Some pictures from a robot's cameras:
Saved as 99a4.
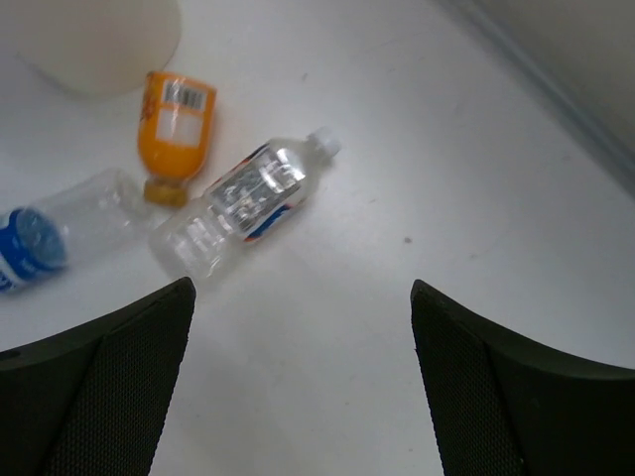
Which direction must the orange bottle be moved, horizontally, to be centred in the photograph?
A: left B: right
B
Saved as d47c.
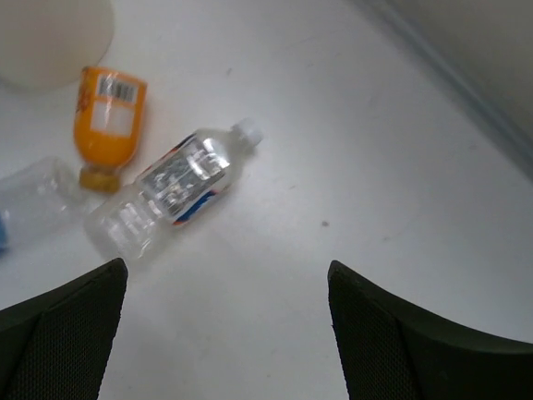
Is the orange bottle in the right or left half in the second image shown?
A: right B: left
B
